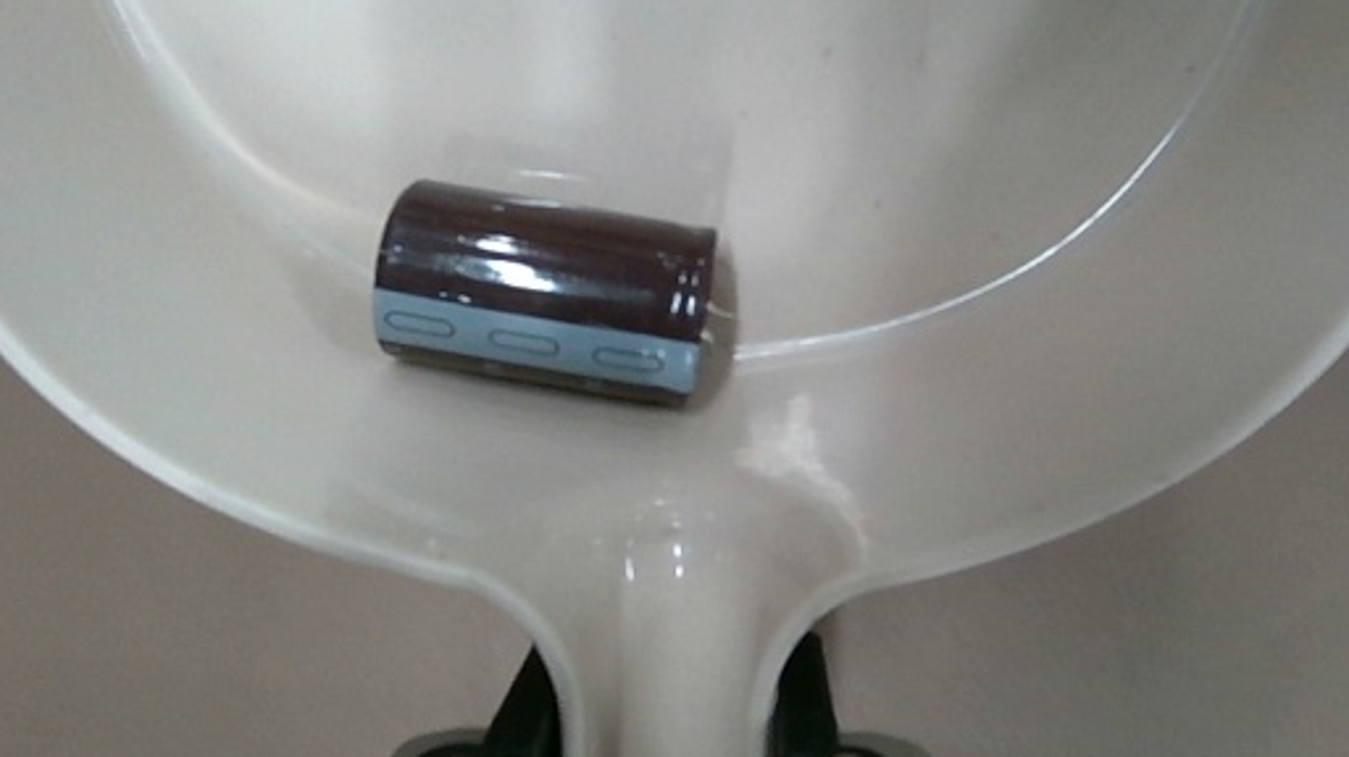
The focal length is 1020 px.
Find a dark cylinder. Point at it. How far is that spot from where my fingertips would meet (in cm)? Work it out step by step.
Where the fingertips would meet: pixel (675, 730), depth ≈ 16.4 cm
Dark cylinder: pixel (545, 293), depth ≈ 16.9 cm
Ahead = object depth - fingertip depth = 16.9 - 16.4 = 0.5 cm
Right of the fingertips ≈ -2.2 cm
Down from the fingertips ≈ -7.1 cm
Total distance = √(ahead² + right² + down²) = √(0.5² + (-2.2)² + (-7.1)²) = 7.4 cm
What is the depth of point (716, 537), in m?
0.15
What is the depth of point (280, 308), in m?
0.17
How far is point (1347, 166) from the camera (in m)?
0.14
